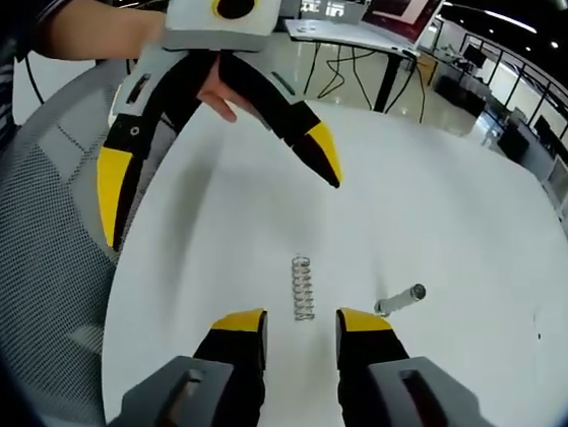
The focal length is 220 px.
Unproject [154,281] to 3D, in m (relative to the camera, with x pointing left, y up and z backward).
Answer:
(0.119, -0.061, -0.165)

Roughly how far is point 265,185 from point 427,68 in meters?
5.17

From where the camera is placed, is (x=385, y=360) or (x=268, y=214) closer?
(x=385, y=360)

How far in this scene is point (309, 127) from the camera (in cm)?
14.6

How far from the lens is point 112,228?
3.17 inches

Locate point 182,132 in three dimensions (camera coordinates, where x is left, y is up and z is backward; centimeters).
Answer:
(16.2, 12.9, -30.0)

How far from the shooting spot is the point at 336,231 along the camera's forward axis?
0.677 feet

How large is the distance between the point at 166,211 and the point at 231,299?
121 millimetres

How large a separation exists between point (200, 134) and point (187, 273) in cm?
21.5

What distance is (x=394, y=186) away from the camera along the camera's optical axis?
251mm

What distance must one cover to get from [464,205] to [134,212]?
45.7 centimetres

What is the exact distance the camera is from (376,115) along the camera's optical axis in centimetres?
37.1

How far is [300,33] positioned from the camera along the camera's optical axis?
272 mm

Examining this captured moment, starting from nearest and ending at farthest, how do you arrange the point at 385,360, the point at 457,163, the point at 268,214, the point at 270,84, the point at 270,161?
the point at 385,360 → the point at 270,84 → the point at 268,214 → the point at 270,161 → the point at 457,163

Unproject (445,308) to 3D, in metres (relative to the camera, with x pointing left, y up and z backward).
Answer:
(-0.162, -0.095, -0.156)

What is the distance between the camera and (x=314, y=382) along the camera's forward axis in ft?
0.41

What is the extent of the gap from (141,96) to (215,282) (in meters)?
0.15

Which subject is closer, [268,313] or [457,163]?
[268,313]

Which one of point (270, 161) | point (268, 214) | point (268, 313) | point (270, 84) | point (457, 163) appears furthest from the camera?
point (457, 163)

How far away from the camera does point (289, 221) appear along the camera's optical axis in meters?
0.21

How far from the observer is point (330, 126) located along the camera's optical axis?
324 millimetres

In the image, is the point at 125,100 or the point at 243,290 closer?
the point at 125,100

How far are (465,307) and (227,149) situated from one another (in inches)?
13.83
